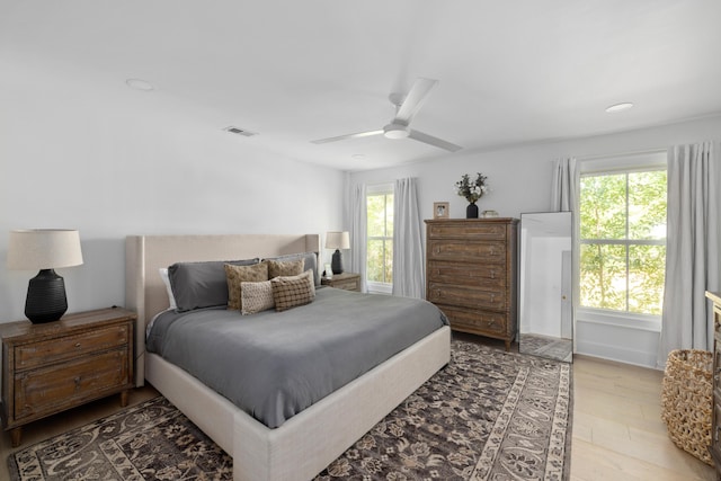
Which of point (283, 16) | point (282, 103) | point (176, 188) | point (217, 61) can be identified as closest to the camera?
point (283, 16)

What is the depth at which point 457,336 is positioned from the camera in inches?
175

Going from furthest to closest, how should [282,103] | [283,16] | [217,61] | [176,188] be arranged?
[176,188] → [282,103] → [217,61] → [283,16]

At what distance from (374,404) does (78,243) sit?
253 cm

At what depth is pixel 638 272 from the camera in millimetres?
3635

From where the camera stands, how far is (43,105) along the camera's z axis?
265 centimetres

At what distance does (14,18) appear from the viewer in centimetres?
175

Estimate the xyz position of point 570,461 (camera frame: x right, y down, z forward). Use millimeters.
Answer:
(1311, 1378, 2029)

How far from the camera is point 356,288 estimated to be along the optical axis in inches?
201

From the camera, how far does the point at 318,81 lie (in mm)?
2441

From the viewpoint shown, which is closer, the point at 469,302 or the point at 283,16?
the point at 283,16

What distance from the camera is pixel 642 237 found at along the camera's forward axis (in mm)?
3594

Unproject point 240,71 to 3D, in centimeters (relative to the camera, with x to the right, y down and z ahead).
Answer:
(-85, -120, 230)

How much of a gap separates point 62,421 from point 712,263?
18.7 ft

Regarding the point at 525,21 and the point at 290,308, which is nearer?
the point at 525,21

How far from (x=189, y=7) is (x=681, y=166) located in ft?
14.5

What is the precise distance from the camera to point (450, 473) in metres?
1.90

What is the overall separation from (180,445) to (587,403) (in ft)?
10.3

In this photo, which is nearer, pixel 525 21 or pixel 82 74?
pixel 525 21

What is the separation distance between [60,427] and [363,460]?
7.19 ft

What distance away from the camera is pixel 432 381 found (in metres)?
3.08

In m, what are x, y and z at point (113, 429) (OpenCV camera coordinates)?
(-1.75, 1.34, 2.30)

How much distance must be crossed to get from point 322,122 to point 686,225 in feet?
12.3
